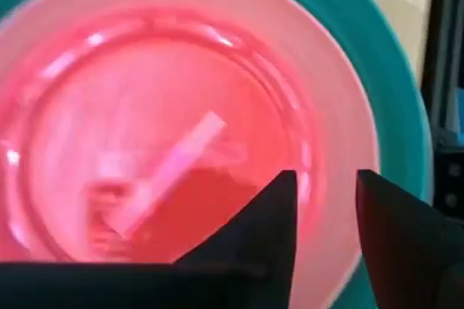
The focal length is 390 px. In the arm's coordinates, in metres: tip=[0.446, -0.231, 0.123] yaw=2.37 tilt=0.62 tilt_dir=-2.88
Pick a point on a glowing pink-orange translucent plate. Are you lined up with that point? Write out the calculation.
Glowing pink-orange translucent plate: at (158, 85)
Where the gripper would land if it went straight down: (243, 186)
Offset right in the picture ≈ -0.045 m
Offset up in the picture ≈ 0.050 m
Picture right, in the arm's axes = (cos(yaw), sin(yaw)) = (cos(2.37), sin(2.37)) = (-0.717, 0.697)
Picture up, in the arm's axes = (-sin(yaw), cos(yaw)) = (-0.697, -0.717)
Move = offset right * picture right + offset up * picture up = -0.045 * (-0.717, 0.697) + 0.050 * (-0.697, -0.717) = (-0.003, -0.067) m
New position = tip + move = (0.446, -0.231) + (-0.003, -0.067) = (0.443, -0.298) m
Distance to move = sqrt((-0.003)^2 + (-0.067)^2) = 0.067 m
Lined up (within 0.02 m)? 0.067 >= 0.02, so no
